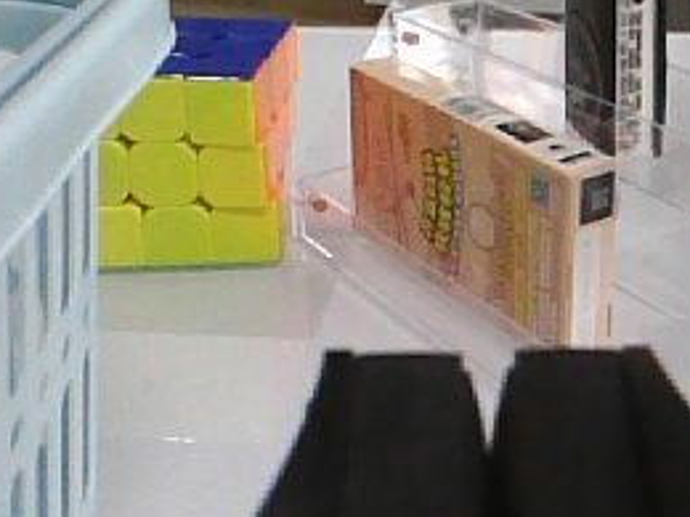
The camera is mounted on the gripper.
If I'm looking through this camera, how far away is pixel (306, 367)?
52.0 cm

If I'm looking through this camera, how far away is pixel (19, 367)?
32.3 cm

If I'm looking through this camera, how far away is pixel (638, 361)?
11.1 cm

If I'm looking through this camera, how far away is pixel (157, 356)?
53.3 cm

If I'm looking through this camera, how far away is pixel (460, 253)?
53.6 cm

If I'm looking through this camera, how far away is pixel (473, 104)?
52.4 cm

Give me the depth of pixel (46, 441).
35.6 cm

